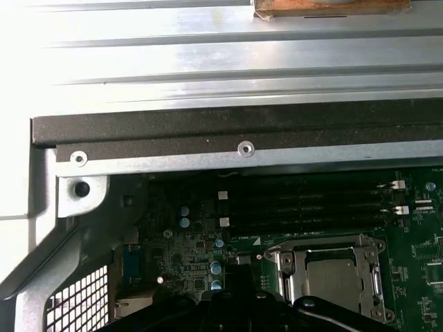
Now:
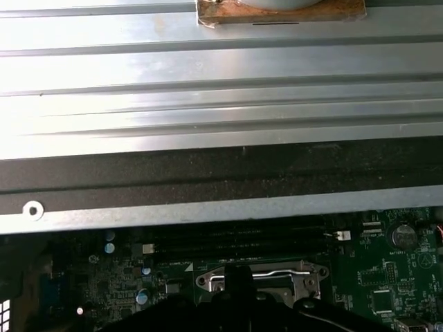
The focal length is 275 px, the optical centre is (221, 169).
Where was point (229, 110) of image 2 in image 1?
[284, 97]
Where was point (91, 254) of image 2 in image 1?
[165, 229]
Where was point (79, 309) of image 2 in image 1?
[160, 278]
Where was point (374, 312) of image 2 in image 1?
[428, 283]
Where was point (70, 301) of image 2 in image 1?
[146, 272]
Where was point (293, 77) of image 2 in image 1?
[343, 67]
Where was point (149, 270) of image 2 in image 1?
[222, 242]
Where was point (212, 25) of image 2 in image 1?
[268, 18]
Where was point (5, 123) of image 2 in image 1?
[73, 109]
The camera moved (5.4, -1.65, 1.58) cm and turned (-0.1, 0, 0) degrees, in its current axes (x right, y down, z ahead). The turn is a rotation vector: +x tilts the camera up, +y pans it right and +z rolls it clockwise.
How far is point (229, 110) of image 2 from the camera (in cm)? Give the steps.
In image 1: (284, 97)
Lens distortion: small
Without the rotation = (284, 97) rotated by (0.1, 0, 0) degrees = (284, 96)
Parallax in x = 284 - 229 = 55 px
Pixels from centre = 284 - 221 = 63 px
Depth = (focal length × move right - pixels from centre × move ahead) / parallax = (275 × 5.4 - 63 × 1.58) / 55 = (1485 - 99.54) / 55 = 1385.46 / 55 = 25.2 cm
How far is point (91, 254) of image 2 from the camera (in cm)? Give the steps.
In image 1: (165, 229)
Lens distortion: small
Without the rotation = (165, 229) rotated by (0.1, 0, 0) degrees = (165, 228)
Parallax in x = 165 - 91 = 74 px
Pixels from centre = 165 - 221 = -56 px
Depth = (focal length × move right - pixels from centre × move ahead) / parallax = (275 × 5.4 - (-56) × 1.58) / 74 = (1485 - (-88.48)) / 74 = 1573.48 / 74 = 21.3 cm
